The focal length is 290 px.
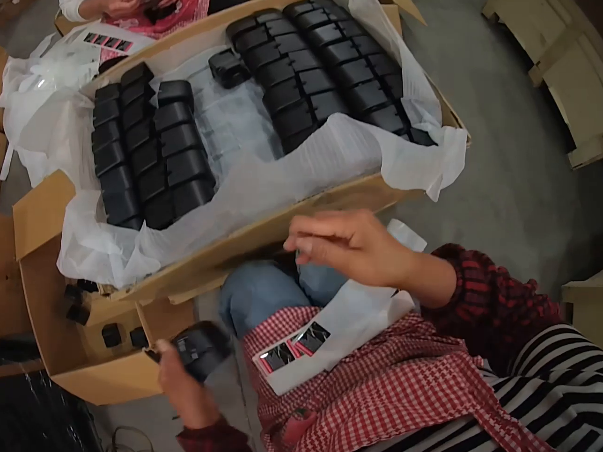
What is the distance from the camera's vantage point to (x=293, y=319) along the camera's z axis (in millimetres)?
443

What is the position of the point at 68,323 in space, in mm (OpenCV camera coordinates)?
(-841, 358, 754)

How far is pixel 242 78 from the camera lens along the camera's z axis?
0.556 metres

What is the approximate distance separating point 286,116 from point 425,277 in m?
0.355

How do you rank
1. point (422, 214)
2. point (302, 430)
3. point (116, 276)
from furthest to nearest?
1. point (422, 214)
2. point (116, 276)
3. point (302, 430)

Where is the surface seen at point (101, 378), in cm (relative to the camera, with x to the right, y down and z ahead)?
(-61.8, 49.4, 65.7)

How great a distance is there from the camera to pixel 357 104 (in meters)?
0.479

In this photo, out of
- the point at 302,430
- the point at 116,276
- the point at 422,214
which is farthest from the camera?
the point at 422,214

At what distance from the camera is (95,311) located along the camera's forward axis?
84.7cm

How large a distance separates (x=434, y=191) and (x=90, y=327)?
115.4cm

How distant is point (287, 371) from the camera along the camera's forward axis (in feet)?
1.367

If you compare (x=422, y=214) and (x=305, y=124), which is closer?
(x=305, y=124)

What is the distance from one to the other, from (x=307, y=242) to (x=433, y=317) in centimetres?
17.1

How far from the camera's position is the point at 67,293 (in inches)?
31.86

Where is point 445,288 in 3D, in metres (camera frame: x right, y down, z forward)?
(0.152, 0.062, 0.269)

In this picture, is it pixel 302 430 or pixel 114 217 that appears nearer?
pixel 302 430

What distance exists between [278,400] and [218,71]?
2.056 ft

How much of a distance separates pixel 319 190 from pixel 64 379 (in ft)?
3.170

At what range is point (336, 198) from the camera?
1.429 feet

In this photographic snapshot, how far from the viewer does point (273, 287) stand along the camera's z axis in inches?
18.25

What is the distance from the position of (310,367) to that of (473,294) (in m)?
0.280

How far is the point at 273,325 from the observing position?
17.06 inches

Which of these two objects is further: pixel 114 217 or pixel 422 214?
pixel 422 214
